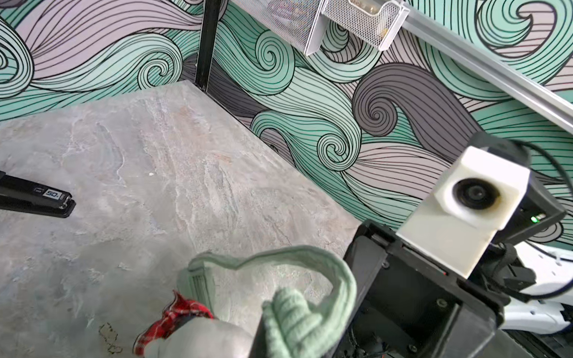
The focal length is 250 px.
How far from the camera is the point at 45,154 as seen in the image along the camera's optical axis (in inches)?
18.84

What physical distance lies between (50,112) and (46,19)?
0.555ft

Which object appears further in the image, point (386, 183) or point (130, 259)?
point (386, 183)

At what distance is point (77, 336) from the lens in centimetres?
33.5

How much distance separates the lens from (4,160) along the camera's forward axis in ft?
1.455

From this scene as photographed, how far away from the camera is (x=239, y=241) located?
51.5 cm

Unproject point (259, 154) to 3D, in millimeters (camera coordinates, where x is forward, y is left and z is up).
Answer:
(712, 75, 64)

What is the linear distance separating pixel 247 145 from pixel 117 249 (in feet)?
1.291

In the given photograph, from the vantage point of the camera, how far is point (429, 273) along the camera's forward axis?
0.541 ft

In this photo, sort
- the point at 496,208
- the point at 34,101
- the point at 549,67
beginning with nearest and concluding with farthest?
the point at 496,208 → the point at 549,67 → the point at 34,101

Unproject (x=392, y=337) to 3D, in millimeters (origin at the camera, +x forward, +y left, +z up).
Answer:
(183, -77, -108)

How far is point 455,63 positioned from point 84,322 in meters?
0.739

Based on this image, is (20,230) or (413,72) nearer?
(20,230)

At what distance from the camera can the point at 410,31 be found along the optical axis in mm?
484

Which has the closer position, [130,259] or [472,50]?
[130,259]

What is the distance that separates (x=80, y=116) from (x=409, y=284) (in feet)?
2.298

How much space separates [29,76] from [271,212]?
21.89 inches

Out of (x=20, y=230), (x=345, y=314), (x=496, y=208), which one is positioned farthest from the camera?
(x=20, y=230)

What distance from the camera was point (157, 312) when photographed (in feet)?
1.265

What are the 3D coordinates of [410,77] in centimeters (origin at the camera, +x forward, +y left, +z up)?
(54.2, -26.5, 20.2)

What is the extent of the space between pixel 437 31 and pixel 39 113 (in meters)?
0.808

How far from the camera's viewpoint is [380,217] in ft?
2.364

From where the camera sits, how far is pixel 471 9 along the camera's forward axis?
0.447 meters
